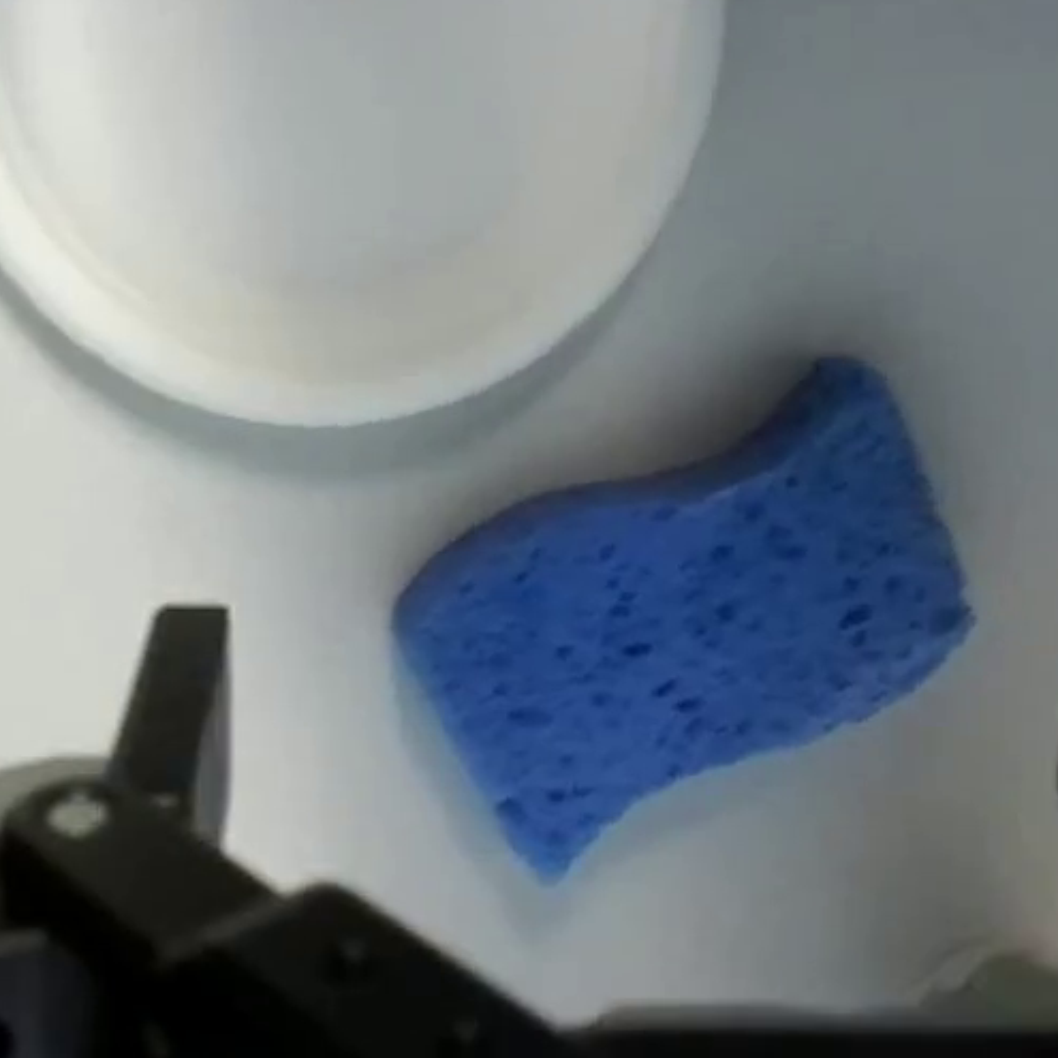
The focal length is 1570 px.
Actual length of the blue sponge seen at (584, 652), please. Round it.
About 11cm.
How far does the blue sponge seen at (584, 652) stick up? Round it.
I'd say 2cm.
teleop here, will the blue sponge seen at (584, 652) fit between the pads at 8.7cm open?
Yes
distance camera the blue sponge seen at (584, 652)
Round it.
Its depth is about 32cm.
